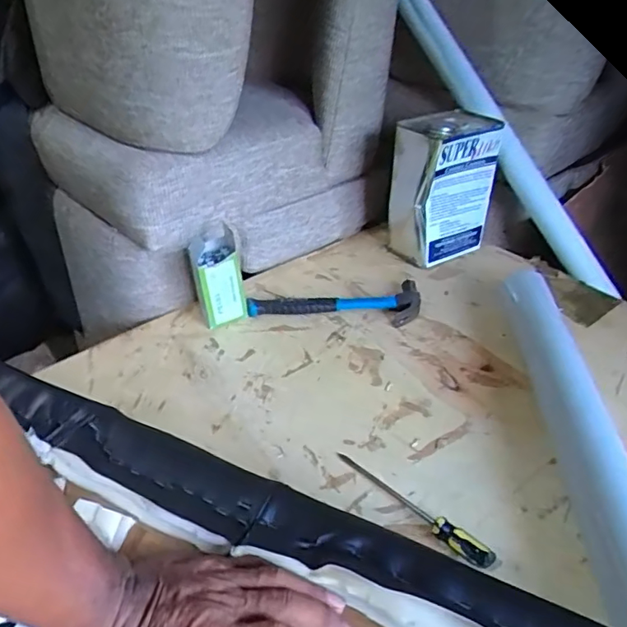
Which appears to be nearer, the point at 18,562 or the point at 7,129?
the point at 18,562

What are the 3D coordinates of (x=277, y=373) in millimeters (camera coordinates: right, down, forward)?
(-48, 81, 699)

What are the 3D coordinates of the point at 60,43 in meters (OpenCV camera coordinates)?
(-0.367, -0.392, 0.762)

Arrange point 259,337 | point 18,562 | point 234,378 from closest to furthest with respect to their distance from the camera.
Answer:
point 18,562 → point 234,378 → point 259,337

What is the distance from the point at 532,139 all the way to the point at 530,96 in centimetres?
6.7

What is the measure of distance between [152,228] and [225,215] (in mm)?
116

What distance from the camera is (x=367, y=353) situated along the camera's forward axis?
72.6 centimetres

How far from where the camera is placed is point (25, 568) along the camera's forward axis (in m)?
0.269

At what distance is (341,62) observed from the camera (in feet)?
2.760

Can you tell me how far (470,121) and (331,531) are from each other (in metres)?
0.657

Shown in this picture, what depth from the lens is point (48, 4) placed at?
0.766 metres

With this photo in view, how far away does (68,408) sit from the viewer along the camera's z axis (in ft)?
1.753

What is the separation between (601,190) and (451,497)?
752 millimetres

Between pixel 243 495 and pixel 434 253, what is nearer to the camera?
pixel 243 495

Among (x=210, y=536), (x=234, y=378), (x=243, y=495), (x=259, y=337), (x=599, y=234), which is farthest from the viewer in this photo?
(x=599, y=234)

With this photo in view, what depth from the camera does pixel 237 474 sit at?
0.477m

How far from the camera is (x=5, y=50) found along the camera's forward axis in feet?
2.816

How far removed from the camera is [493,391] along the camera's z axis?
26.05 inches

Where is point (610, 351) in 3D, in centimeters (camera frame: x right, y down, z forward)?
(40.2, 5.2, 70.9)

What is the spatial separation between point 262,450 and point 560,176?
0.749 meters

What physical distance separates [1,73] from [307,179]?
530 mm

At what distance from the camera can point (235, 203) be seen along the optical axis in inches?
31.27

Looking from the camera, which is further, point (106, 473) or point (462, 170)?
point (462, 170)
